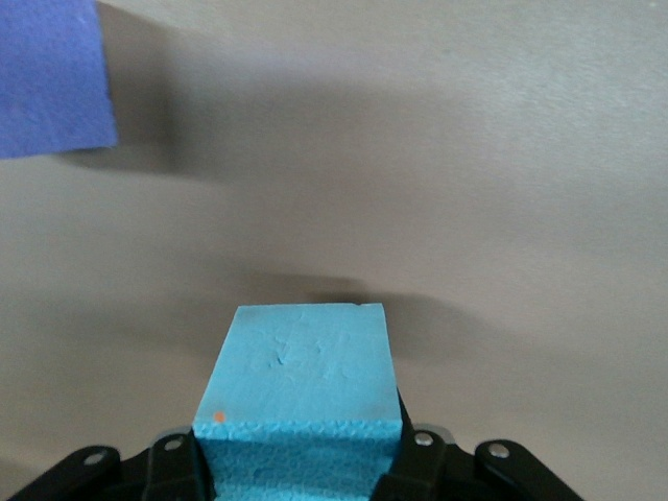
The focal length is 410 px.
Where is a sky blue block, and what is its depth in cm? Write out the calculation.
Pixel: (297, 423)
Edge pixels: (201, 402), (398, 402)
Apparent span = 398 − 201 = 197 px
Real span ≈ 5.7 cm
Distance from the camera = focal length × real span ÷ apparent span = 410 × 5.7 ÷ 197 = 11.9 cm
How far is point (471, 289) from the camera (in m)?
0.185
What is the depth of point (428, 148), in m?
0.167
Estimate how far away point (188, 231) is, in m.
0.199
